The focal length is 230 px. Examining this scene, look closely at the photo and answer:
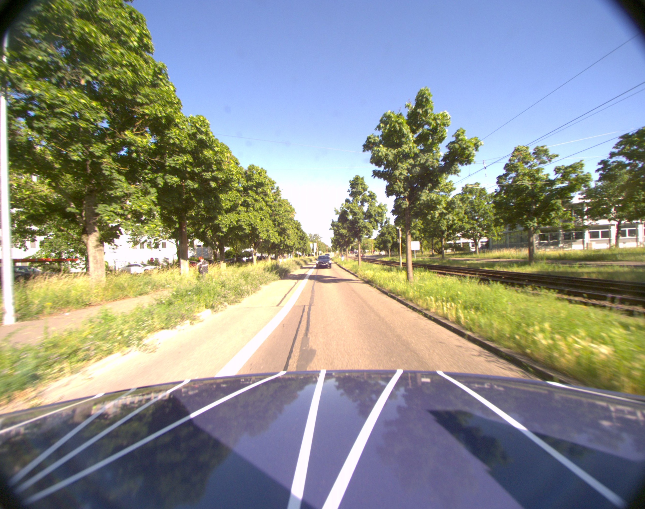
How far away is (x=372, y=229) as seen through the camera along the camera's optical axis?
21001 mm

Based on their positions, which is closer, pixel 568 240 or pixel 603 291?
pixel 603 291

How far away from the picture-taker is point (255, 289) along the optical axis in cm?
981

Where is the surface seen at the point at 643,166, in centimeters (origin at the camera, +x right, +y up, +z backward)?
(2423, 681, -1714)

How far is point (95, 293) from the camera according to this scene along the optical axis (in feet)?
26.1

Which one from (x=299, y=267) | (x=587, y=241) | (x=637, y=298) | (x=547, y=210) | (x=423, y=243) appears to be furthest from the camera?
(x=423, y=243)

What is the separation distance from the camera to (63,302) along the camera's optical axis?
6894 millimetres

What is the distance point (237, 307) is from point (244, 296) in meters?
0.93

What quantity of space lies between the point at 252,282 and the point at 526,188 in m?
18.8

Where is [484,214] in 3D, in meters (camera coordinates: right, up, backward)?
(30.42, 8.12, -42.91)

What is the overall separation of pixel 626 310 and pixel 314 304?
9.10 metres

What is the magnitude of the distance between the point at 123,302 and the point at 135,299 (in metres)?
0.37

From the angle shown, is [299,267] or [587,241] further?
[587,241]

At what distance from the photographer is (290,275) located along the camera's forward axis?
775 inches

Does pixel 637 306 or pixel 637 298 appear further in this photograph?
pixel 637 298

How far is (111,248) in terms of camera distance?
9204 millimetres

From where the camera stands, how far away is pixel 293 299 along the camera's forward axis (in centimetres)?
877

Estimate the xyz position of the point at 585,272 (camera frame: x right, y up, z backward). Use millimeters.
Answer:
(14944, -876, -12923)

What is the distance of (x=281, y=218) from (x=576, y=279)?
27549 millimetres

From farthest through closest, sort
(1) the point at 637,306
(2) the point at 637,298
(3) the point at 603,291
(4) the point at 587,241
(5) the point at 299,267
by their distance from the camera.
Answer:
(4) the point at 587,241 > (5) the point at 299,267 > (3) the point at 603,291 > (2) the point at 637,298 > (1) the point at 637,306

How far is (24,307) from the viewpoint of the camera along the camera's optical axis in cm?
626

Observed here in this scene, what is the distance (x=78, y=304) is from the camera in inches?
277

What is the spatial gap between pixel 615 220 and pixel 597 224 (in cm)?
844
